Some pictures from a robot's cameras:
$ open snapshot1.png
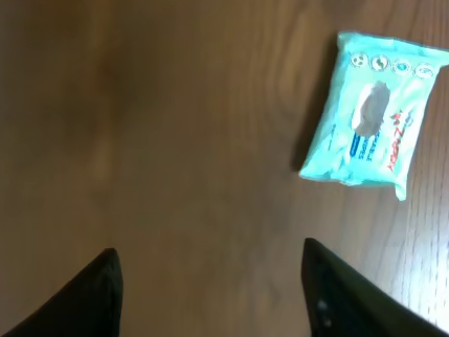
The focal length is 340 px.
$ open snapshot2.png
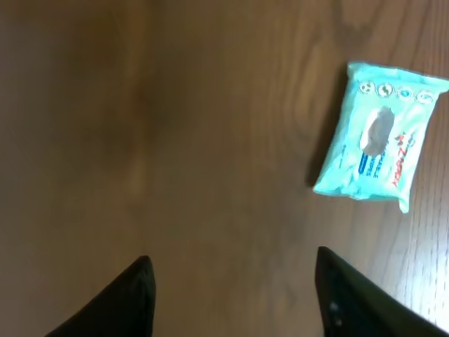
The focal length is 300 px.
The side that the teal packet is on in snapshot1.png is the right.
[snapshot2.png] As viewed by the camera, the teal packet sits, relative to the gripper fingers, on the right.
